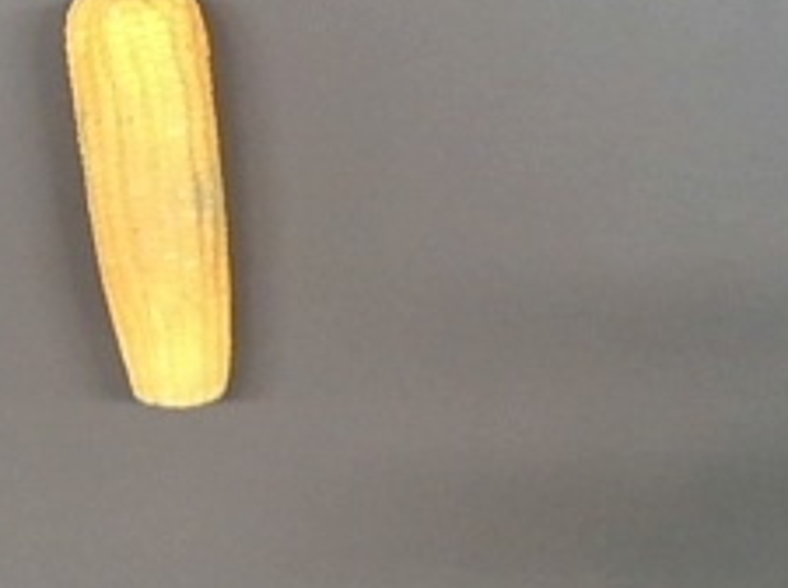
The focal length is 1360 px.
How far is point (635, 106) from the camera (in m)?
0.512
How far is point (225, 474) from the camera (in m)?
0.536
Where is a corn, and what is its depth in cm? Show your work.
Location: (138, 43)
Edges: (89, 199), (221, 186)
Span in pixels = √((221 − 89)² + (199 − 186)²) = 133 px
Physical span ≈ 4.7 cm
Distance = focal length × physical span ÷ span in pixels = 1360 × 4.7 ÷ 133 = 48.1 cm
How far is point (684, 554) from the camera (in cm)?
54.6
